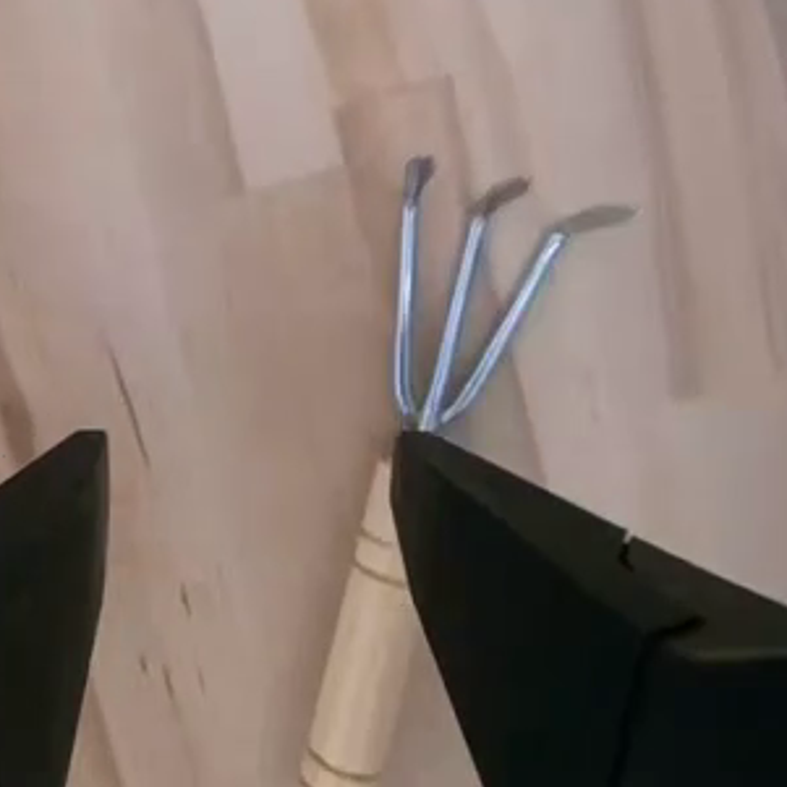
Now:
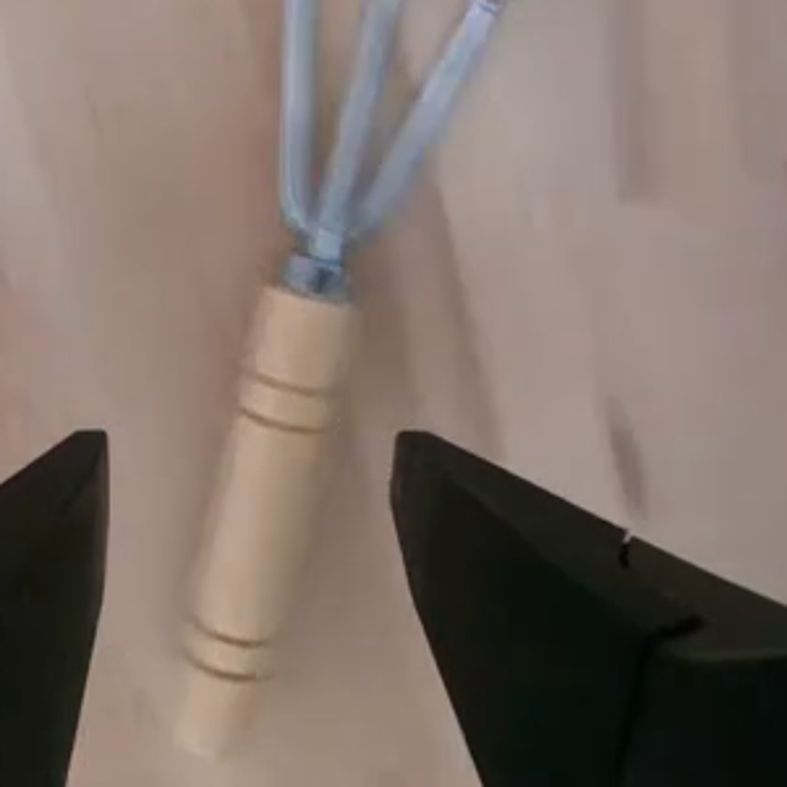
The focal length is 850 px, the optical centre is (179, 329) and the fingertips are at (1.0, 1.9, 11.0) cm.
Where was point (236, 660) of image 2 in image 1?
out of view
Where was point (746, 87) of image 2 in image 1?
[772, 310]
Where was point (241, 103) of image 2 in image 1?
[361, 310]
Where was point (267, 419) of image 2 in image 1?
[379, 575]
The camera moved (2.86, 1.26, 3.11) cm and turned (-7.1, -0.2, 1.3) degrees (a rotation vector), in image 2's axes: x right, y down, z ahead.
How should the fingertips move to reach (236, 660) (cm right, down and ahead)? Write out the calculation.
Same point in image 1: out of view, so can't triangulate
Depth ≈ 16.7 cm
Right of the camera = (x - centre x) × depth / focal length = (236 - 179) × 16.7 / 850 = 1.1 cm
Down from the camera = (y - centre y) × depth / focal length = (660 - 329) × 16.7 / 850 = 6.5 cm
From the fingertips = (right, down, depth) - fingertips = (1.1, 6.5, 16.7) - (1.0, 1.9, 11.0) = (0.1, 4.6, 5.7) cm
If I closed now, would that point be between the fingertips? no
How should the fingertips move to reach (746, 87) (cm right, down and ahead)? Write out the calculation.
Same point in image 1: (772, 310)
Lens distortion: small
Corrected for the turn = (772, 310) rotated by (7.1, 0.2, -1.3) degrees = (782, 190)
Parallax in y = 190 - 87 = 103 px
Pixels from centre = 190 - 329 = -139 px
Depth = (focal length × move down - pixels from centre × move ahead) / parallax = (850 × 1.26 - (-139) × 3.11) / 103 = (1071 - (-432.29)) / 103 = 1503.29 / 103 = 14.6 cm
Right of the camera ≈ 9.9 cm
Down from the camera ≈ -4.2 cm
From the fingertips = (right, down, depth) - fingertips = (9.9, -4.2, 14.6) - (1.0, 1.9, 11.0) = (8.9, -6.1, 3.6) cm
If I closed now, would that point be between the fingertips? no
